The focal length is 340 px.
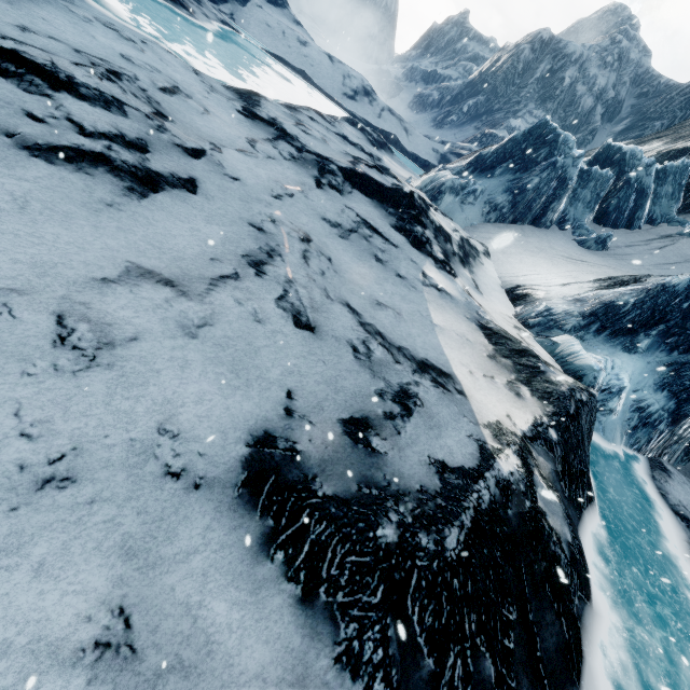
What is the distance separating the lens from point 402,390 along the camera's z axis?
5711 mm

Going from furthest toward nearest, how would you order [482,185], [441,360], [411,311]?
1. [482,185]
2. [411,311]
3. [441,360]

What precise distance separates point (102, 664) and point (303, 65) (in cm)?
4499

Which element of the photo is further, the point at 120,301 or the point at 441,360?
the point at 441,360

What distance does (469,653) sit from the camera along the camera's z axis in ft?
11.3

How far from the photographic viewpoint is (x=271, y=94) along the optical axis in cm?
2084

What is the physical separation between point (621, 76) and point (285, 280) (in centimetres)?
8194

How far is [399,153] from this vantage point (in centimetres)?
3409

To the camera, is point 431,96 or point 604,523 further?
point 431,96

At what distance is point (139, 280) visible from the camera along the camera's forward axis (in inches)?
184

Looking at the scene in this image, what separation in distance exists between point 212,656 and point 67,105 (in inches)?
331

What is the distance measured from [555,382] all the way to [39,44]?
13521mm

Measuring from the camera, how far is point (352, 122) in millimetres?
24797

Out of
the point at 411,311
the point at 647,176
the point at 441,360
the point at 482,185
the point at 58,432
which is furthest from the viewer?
the point at 647,176

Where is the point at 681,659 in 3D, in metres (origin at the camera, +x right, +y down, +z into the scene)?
(6.27, 5.85, 6.42)

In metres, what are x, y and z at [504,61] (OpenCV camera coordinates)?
(26.00, -46.27, 56.41)

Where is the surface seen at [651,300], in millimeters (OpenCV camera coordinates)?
(12120, -1768, 13633)

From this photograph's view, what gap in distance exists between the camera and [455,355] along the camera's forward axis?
328 inches

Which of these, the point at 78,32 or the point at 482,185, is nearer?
the point at 78,32

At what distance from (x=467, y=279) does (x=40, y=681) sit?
14.1m

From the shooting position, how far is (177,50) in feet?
52.1

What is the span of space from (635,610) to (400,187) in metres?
13.8

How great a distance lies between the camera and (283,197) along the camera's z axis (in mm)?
9195
